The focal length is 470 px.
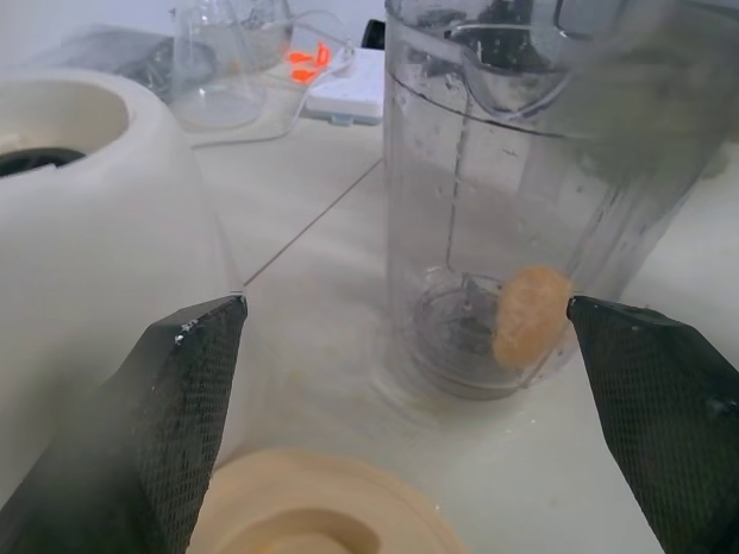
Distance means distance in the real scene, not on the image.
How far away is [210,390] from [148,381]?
17mm

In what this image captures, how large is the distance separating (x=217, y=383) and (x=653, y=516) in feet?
0.238

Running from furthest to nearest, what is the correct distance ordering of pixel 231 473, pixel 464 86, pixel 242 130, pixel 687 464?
pixel 242 130
pixel 231 473
pixel 464 86
pixel 687 464

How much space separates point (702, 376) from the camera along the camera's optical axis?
64 millimetres

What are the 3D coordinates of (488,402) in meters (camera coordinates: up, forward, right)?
(-0.066, 0.250, 0.063)

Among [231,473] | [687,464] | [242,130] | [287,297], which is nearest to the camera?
[687,464]

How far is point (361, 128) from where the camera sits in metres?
0.501

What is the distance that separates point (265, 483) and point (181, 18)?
444mm

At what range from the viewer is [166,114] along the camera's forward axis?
0.545ft

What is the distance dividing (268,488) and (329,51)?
59.2cm

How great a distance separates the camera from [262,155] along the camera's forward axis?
0.444 m

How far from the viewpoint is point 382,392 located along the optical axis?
253 millimetres

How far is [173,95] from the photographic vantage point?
486mm

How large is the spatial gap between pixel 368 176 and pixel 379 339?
19.3cm

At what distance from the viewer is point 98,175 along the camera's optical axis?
0.129 meters

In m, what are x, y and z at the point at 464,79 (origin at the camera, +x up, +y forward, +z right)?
(0.055, 0.130, 0.026)

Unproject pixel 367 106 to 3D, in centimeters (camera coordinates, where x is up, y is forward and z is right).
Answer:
(18.1, 49.6, -0.3)

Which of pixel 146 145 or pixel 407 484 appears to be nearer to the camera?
pixel 146 145

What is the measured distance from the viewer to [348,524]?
0.179 meters

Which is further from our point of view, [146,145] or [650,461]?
[146,145]

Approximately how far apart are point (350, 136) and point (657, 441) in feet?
1.491

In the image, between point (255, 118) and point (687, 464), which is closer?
point (687, 464)

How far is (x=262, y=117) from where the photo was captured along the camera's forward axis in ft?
1.669
